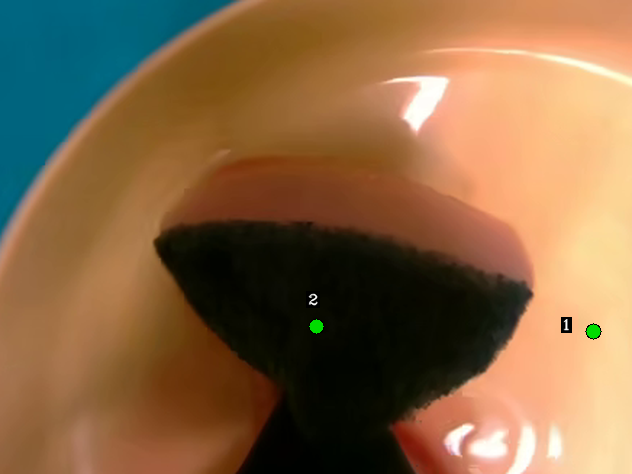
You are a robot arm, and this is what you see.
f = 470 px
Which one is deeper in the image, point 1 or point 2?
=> point 1
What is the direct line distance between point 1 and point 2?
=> ~7.2cm
